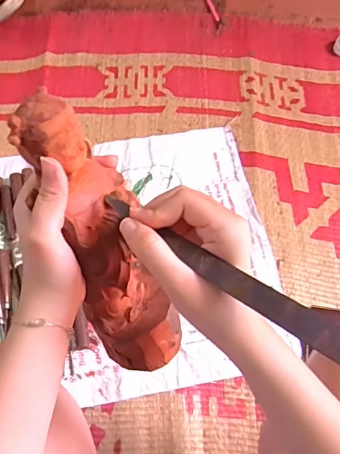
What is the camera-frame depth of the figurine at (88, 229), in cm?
34.9
